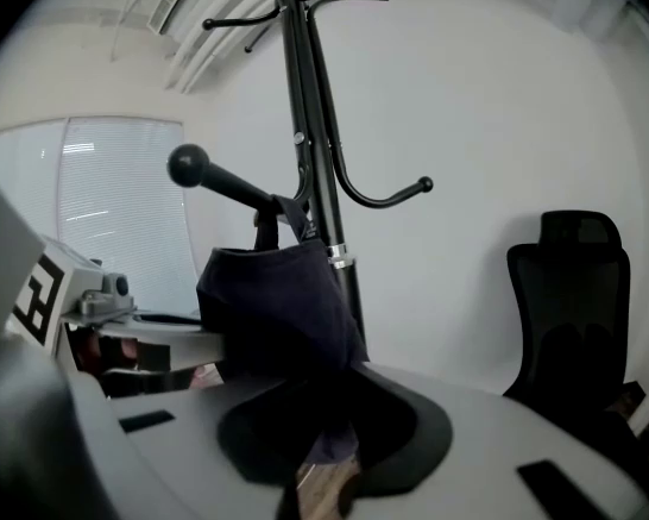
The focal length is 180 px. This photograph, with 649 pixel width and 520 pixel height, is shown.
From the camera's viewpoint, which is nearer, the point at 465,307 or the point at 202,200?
the point at 465,307

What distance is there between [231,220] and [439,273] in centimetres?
145.5

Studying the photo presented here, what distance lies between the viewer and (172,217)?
1268 mm

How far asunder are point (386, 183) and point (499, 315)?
2.438 feet

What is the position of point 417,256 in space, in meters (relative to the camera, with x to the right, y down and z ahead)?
(0.394, -0.019, 0.705)

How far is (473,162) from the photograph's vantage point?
0.51 m

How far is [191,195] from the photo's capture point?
137.2 centimetres

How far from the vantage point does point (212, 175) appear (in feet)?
0.31

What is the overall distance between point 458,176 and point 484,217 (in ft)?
0.60

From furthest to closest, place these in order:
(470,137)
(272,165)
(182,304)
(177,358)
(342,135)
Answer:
(182,304)
(272,165)
(342,135)
(470,137)
(177,358)

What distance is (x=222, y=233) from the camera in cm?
144.6

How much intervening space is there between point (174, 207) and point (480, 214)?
79.82 inches

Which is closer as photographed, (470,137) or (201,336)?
(201,336)

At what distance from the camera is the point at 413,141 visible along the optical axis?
0.62 m

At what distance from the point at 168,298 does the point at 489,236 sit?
2.07 m

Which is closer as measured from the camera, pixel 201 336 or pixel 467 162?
pixel 201 336

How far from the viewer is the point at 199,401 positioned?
0.151 feet

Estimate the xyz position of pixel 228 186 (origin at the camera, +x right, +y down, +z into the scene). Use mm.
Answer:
(-61, -47, 104)

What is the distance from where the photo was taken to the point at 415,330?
0.76 m

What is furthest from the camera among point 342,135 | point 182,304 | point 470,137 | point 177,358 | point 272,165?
point 182,304

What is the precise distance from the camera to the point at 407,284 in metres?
0.75

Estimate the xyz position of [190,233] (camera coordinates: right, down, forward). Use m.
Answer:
(-1.161, -0.240, 1.373)

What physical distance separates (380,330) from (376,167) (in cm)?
79.0
